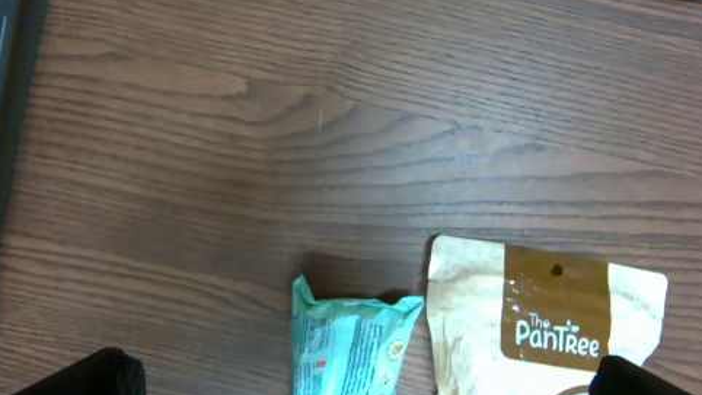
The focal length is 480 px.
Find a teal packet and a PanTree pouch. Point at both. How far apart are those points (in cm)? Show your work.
Teal packet: at (340, 375), depth: about 27.4 cm
PanTree pouch: at (551, 340), depth: about 27.2 cm
Difference across the image: about 12.3 cm
Depth difference = 27.4 - 27.2 = 0.2 cm
Straight-line distance = sqrt(difference across the image^2 + depth difference^2) = sqrt(12.3^2 + 0.2^2) = 12.3 cm
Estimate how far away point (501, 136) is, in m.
0.292
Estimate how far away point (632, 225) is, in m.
0.298
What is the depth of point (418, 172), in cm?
29.3
